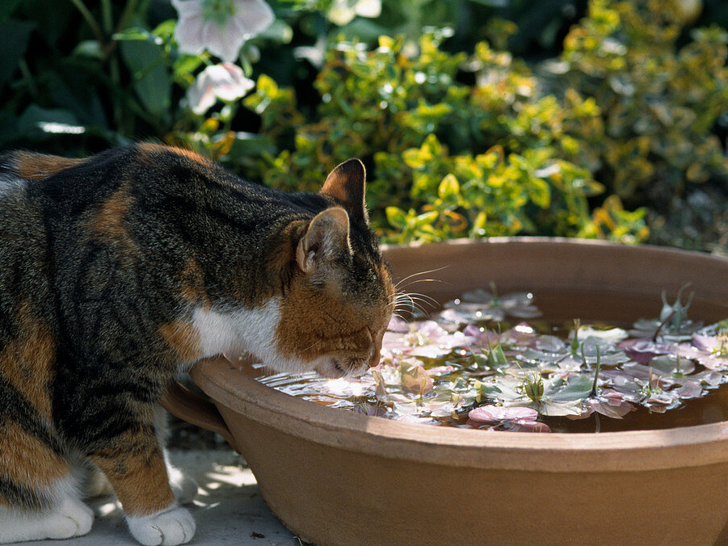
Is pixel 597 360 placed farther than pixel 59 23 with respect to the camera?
No

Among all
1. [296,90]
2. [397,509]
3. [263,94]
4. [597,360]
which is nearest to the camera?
[397,509]

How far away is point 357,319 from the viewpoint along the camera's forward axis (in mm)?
2231

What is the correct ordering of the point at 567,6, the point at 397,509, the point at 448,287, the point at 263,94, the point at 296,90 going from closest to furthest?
the point at 397,509 < the point at 448,287 < the point at 263,94 < the point at 296,90 < the point at 567,6

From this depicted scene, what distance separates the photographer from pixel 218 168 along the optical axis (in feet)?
8.14

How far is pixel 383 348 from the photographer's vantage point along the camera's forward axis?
2.62 metres

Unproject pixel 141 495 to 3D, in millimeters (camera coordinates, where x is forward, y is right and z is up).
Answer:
(2258, -611, -612)

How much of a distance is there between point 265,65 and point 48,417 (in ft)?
8.24

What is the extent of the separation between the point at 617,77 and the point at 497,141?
3.48ft

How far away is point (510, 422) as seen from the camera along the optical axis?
208 cm

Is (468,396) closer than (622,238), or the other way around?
(468,396)

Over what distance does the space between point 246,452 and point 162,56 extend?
1774 millimetres

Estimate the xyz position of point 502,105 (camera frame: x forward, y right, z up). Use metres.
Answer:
(4.25, 0.72, 0.87)

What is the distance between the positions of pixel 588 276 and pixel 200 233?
5.15ft

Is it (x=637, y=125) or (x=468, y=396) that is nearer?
(x=468, y=396)

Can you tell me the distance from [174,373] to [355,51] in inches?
82.2

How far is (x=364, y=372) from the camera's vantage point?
2.33 meters

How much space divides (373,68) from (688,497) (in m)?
2.53

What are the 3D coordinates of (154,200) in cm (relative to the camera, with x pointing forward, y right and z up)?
(223, -57, 20)

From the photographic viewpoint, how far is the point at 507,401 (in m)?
2.20

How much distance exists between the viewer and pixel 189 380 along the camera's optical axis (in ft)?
10.3

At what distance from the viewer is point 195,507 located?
2.58m

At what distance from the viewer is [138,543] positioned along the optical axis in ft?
7.59
